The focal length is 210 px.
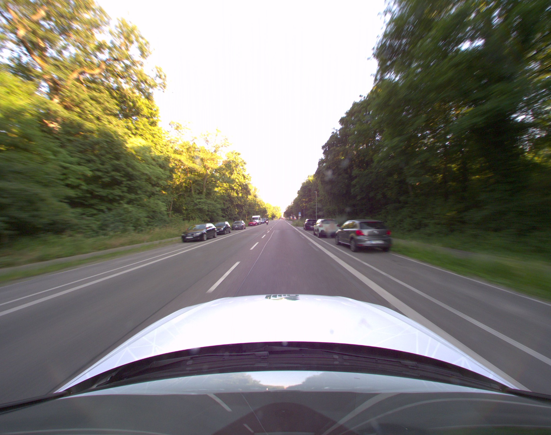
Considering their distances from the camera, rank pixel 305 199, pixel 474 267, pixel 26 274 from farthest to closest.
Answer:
pixel 305 199 > pixel 26 274 > pixel 474 267

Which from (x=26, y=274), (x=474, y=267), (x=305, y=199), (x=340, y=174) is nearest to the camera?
(x=474, y=267)

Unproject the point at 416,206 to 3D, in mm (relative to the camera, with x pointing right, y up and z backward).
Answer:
(10437, 703, -15681)

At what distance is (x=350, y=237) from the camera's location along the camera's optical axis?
959cm

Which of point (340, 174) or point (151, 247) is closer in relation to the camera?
point (151, 247)

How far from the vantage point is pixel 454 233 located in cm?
1251

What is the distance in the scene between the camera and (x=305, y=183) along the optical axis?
73084 mm

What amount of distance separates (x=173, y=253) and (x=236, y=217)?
155ft

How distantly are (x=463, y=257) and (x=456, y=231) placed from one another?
24.8 ft

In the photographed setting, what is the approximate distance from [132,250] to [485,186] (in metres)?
20.8

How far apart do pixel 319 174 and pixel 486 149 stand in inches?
594

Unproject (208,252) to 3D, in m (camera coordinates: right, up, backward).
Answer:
(-3.43, -1.72, -9.97)

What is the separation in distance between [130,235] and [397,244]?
19236 mm

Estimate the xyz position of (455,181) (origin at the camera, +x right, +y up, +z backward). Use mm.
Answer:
(17388, 3345, -20330)

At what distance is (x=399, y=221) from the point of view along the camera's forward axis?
17341 millimetres

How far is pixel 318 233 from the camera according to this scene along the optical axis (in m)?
16.2

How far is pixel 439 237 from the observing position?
496 inches

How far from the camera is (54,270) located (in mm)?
7915

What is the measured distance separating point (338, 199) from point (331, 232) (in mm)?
11524

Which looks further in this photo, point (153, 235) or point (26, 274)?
point (153, 235)

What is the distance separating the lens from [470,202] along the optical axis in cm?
1415

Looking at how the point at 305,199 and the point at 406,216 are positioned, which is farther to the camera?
the point at 305,199

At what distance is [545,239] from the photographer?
314 inches
